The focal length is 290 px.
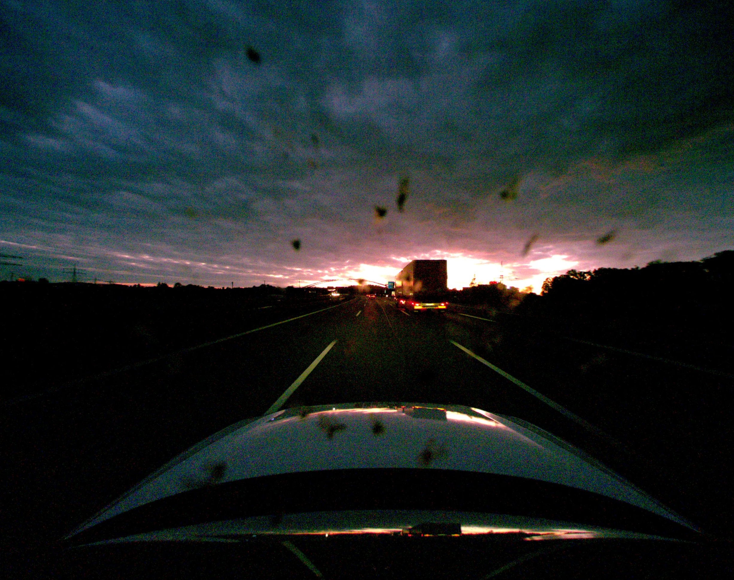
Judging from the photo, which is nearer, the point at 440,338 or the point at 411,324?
the point at 440,338

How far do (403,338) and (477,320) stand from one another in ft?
23.4

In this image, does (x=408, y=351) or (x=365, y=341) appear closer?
(x=408, y=351)

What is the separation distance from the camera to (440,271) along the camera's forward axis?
788 inches

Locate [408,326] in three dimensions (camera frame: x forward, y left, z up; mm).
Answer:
(12997, -1867, -1626)

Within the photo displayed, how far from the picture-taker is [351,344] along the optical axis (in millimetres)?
8711

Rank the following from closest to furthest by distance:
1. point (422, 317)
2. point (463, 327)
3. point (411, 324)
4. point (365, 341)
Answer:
point (365, 341) → point (463, 327) → point (411, 324) → point (422, 317)

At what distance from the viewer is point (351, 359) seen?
6.70 metres

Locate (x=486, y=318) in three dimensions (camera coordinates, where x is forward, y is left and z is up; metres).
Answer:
(16.21, -6.74, -1.60)

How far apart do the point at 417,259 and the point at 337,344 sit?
12685 mm

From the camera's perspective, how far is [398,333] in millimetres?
10898

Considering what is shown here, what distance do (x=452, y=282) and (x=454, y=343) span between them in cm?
1219

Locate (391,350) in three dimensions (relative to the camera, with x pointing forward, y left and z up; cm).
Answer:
(764, -65, -157)

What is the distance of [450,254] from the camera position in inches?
787

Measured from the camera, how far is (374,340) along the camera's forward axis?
9.21 metres

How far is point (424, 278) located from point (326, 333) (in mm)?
10825

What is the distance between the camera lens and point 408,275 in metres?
24.2

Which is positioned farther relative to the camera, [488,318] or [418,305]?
[418,305]

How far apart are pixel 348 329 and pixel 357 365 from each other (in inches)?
249

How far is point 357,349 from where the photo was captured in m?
7.87

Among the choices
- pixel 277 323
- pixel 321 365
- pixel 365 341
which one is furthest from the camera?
pixel 277 323

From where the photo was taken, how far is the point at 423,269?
20038 millimetres

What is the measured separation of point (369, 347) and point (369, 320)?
843cm
